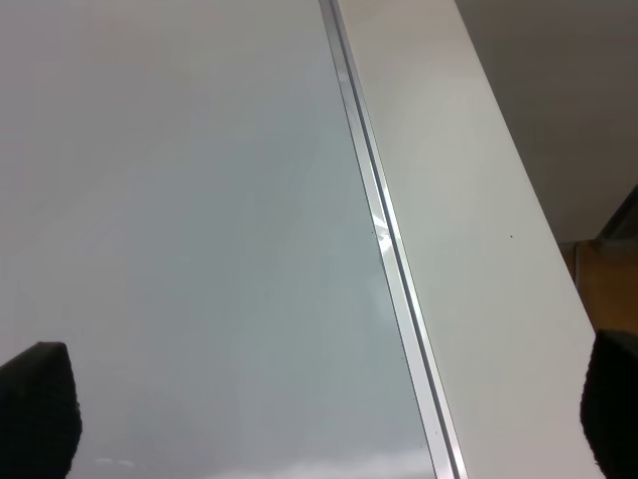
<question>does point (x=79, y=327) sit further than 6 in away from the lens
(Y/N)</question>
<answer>Y</answer>
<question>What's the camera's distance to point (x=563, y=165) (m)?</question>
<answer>1.001 m</answer>
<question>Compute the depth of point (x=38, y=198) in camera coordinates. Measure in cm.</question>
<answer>44.1 cm</answer>
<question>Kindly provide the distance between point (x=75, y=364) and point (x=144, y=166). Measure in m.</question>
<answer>0.166 m</answer>
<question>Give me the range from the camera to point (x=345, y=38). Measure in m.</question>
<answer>0.582 m</answer>
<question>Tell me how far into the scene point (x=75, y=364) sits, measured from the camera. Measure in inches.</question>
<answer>14.3 in</answer>
